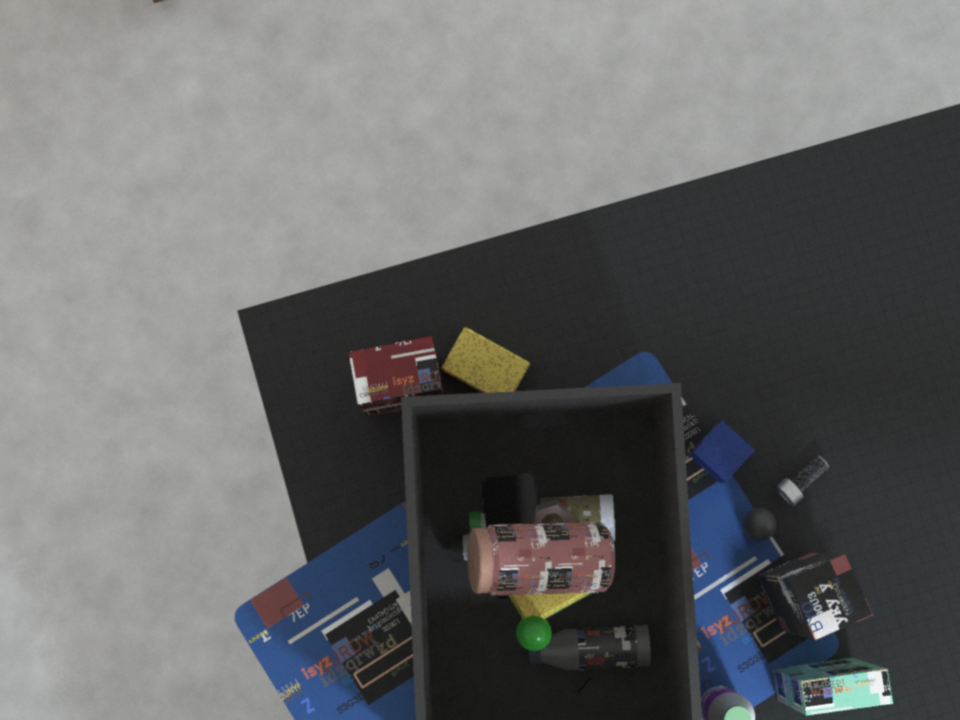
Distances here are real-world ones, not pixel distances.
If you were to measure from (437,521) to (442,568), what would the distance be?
0.056 metres

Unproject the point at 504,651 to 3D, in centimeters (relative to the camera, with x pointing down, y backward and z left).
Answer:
(34.4, -200.3, -2.9)

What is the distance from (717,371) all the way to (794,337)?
0.102 metres

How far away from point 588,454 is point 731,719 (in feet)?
1.176

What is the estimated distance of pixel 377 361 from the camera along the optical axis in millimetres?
1864

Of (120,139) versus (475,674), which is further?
(120,139)

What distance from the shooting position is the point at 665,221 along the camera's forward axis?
206.2cm

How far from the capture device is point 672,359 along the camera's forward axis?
2.044 m

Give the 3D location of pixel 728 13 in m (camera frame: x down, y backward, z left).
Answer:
(-0.605, -2.962, -0.434)

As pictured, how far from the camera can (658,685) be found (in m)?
1.998

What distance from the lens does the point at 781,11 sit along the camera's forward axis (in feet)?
9.719

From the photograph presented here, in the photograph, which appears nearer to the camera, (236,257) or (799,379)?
(799,379)

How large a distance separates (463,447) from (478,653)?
0.800 feet

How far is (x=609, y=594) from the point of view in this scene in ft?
6.594

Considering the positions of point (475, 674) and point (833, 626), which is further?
point (475, 674)

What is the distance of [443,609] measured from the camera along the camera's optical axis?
79.05 inches

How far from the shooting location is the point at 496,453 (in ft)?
6.652
